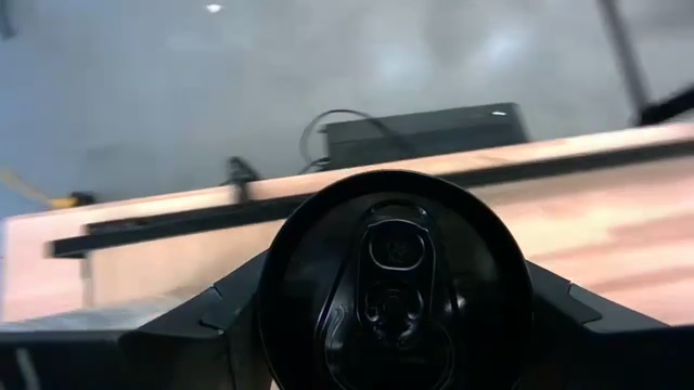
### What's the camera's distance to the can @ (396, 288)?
~7.2 cm

